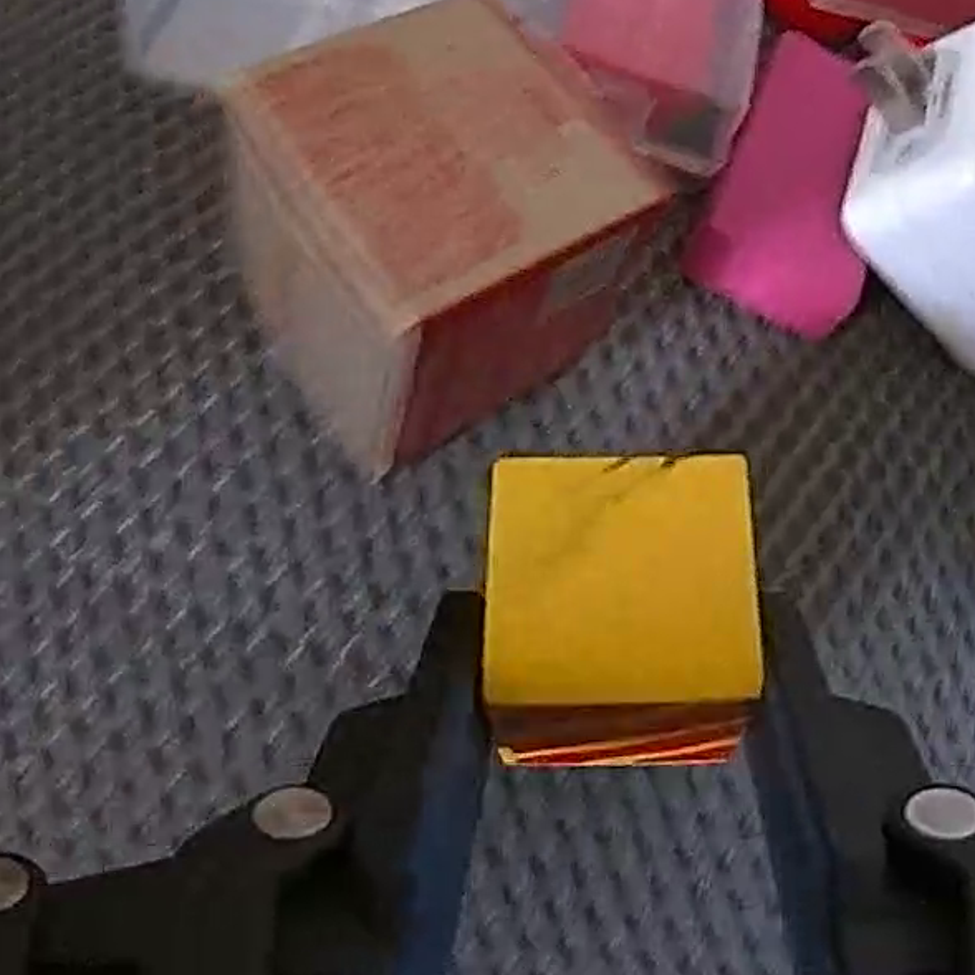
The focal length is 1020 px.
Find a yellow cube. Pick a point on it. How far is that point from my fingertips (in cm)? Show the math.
Where the fingertips would meet: pixel (617, 607), depth ≈ 13.1 cm
Yellow cube: pixel (623, 586), depth ≈ 10.3 cm
Forward = object depth − fingertip depth = 10.3 − 13.1 = -2.8 cm
Right of the fingertips ≈ 0.1 cm
Down from the fingertips ≈ -1.0 cm
Straight-line distance = √(forward² + right² + down²) = √((-2.8)² + 0.1² + (-1.0)²) = 3.0 cm
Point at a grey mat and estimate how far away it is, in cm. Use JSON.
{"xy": [4, 461], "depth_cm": 13.2}
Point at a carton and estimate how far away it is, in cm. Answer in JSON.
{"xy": [434, 182], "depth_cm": 12.4}
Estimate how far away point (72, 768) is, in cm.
11.6
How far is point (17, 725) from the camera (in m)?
0.12
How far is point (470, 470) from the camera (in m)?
0.15
